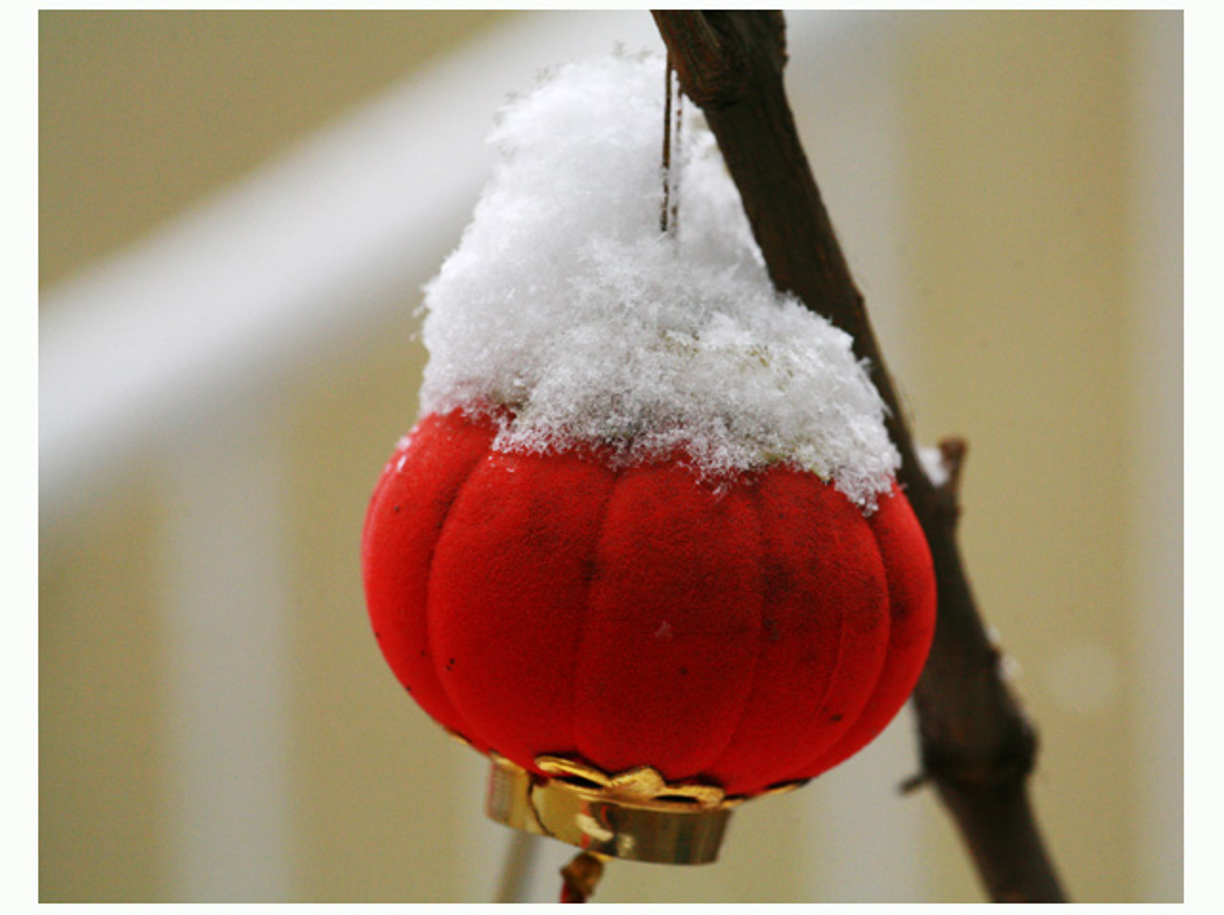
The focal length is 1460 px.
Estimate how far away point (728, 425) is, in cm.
11.8
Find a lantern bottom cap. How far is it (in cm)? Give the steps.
Location: (606, 816)
Endpoints: (487, 793), (720, 841)
Size in pixels = √((720 − 487)² + (841 − 793)²) = 238 px
Actual size ≈ 2.1 cm
Distance = focal length × actual size / size in pixels = 1460 × 2.1 / 238 = 12.9 cm
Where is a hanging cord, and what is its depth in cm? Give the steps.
Location: (671, 148)
Endpoints: (669, 234), (671, 56)
Size in pixels = √((671 − 669)² + (234 − 56)²) = 178 px
Actual size ≈ 1.6 cm
Distance = focal length × actual size / size in pixels = 1460 × 1.6 / 178 = 13.1 cm
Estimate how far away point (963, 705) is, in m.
0.174
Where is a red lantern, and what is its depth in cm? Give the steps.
Location: (638, 629)
Endpoints: (369, 577), (913, 675)
Size in pixels = √((913 − 369)² + (675 − 577)²) = 553 px
Actual size ≈ 4.4 cm
Distance = focal length × actual size / size in pixels = 1460 × 4.4 / 553 = 11.6 cm
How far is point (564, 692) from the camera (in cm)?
11.5
